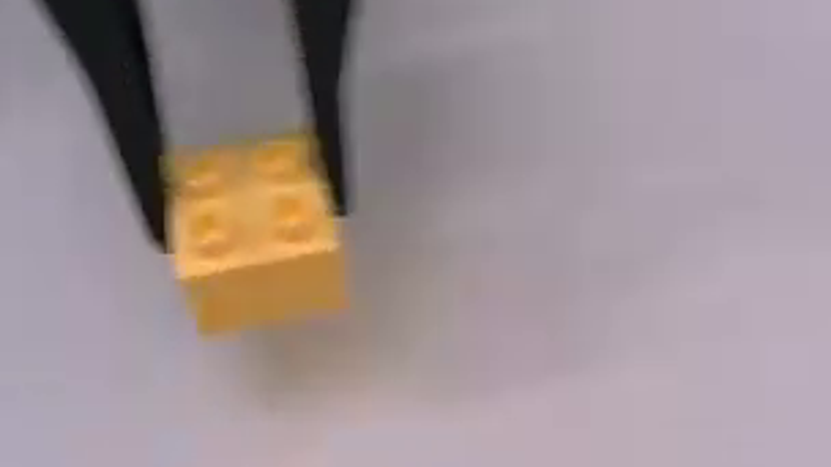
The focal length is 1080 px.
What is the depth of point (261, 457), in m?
0.245
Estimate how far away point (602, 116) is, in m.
0.299
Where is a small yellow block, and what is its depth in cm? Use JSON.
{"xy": [255, 230], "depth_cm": 21.5}
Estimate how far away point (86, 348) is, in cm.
26.9
